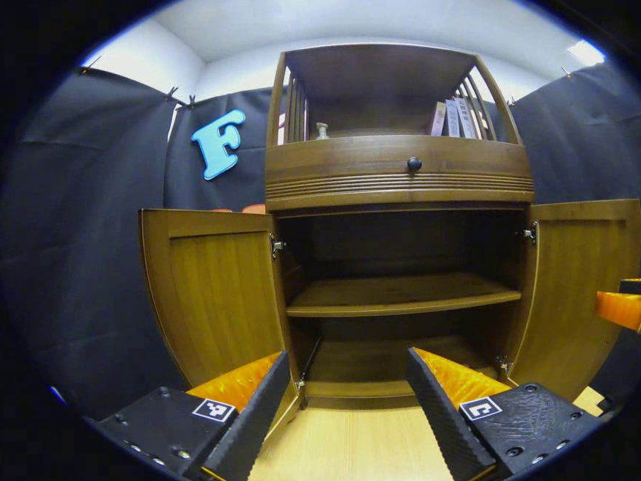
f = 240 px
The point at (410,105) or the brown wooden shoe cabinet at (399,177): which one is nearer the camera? The brown wooden shoe cabinet at (399,177).
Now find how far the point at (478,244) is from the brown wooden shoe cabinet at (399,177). About 41.2 cm.
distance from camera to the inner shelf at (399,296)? About 48.0 cm.
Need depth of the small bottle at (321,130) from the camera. About 69.0 cm.
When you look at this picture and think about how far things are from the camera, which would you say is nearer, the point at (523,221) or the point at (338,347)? The point at (523,221).
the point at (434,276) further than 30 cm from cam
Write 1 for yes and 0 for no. 1
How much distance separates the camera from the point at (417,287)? About 53.9 cm.
